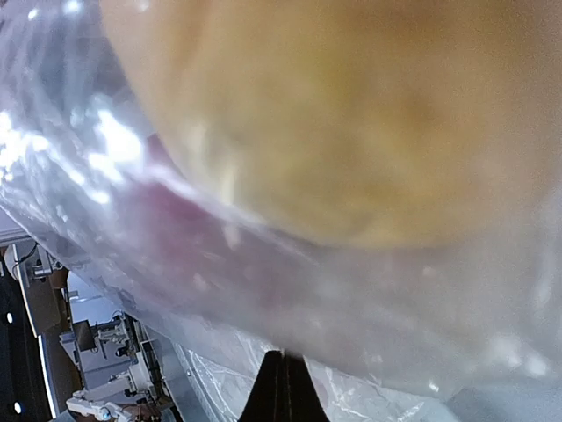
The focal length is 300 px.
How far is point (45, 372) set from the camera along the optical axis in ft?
8.608

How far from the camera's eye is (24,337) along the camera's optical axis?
2638mm

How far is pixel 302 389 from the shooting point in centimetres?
6.9

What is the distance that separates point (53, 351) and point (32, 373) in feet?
1.466

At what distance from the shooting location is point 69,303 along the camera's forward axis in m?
3.304

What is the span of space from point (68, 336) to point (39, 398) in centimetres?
99.2

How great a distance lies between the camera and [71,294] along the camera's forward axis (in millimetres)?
3378

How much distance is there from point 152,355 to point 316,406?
0.905 m

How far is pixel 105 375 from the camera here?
9.534 ft

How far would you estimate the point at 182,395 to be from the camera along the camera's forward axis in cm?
48.3

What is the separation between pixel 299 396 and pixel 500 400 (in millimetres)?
60

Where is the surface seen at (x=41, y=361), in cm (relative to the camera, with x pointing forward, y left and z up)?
(275.2, 298.9, -196.9)

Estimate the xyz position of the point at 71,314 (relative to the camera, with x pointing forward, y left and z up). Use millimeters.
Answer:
(3212, 2662, -1389)

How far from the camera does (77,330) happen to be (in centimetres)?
300.0

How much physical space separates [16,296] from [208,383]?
402.3 cm

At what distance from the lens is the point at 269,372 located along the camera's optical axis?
7.7 centimetres

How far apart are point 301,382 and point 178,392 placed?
58.5 cm

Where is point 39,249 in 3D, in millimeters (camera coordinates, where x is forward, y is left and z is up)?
(822, 805, -139)
